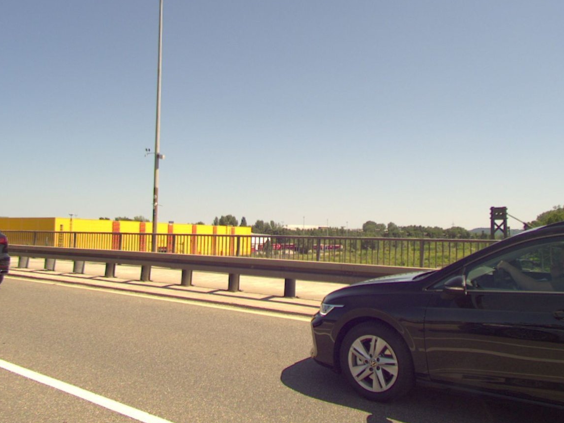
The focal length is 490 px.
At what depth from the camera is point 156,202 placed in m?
15.5

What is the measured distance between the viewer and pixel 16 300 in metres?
9.19

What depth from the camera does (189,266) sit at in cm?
968

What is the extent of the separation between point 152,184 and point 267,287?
6.85 meters

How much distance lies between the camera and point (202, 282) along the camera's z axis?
35.7 feet

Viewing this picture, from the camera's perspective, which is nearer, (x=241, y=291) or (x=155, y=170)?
(x=241, y=291)

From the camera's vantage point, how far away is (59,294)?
9.74m

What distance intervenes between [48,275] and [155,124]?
18.3ft

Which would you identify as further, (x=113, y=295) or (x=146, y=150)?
(x=146, y=150)

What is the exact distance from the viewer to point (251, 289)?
970cm

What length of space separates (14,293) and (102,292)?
5.62ft

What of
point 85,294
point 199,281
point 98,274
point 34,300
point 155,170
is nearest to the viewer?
point 34,300

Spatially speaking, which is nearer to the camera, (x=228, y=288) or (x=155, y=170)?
(x=228, y=288)

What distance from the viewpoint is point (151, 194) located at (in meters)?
15.0

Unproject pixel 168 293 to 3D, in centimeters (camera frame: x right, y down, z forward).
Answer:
(-219, 153, 947)

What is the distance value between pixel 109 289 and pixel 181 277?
7.00 feet

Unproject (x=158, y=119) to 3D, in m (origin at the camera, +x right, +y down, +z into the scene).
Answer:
(-3.91, -2.82, 15.48)

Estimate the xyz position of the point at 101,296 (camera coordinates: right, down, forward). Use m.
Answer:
(-3.50, 1.59, 9.45)

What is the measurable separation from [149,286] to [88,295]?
48.3 inches

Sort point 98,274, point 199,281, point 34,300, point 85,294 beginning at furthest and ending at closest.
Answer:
point 98,274, point 199,281, point 85,294, point 34,300

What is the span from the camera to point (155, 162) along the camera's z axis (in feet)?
50.3

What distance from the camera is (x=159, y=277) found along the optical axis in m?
12.0

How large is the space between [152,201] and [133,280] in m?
4.38
